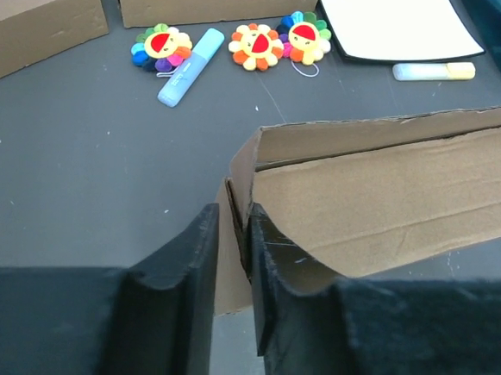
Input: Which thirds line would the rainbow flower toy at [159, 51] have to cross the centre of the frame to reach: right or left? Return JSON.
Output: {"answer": "right"}
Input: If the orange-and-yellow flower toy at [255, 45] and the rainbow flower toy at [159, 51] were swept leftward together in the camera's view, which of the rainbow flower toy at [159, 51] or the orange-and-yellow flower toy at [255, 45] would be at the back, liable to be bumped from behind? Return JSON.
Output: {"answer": "the orange-and-yellow flower toy"}
